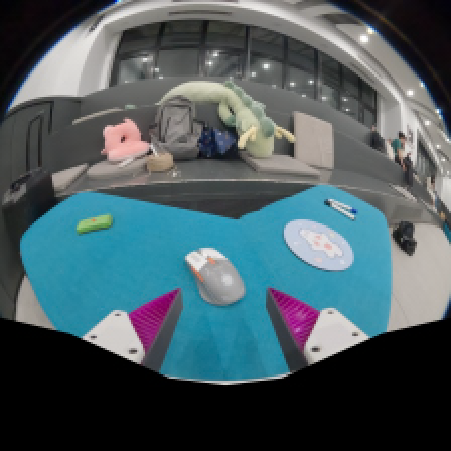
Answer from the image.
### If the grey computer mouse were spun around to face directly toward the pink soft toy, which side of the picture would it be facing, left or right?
Left.

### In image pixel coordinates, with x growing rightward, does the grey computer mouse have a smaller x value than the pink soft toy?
No.

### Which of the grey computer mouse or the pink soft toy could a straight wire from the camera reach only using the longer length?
The pink soft toy.

